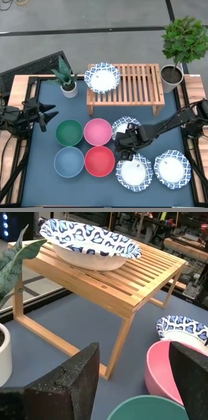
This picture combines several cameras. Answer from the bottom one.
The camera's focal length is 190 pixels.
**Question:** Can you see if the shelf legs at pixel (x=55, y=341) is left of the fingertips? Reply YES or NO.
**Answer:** YES

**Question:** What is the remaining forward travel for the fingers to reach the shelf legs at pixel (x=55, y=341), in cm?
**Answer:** 24.3 cm ahead.

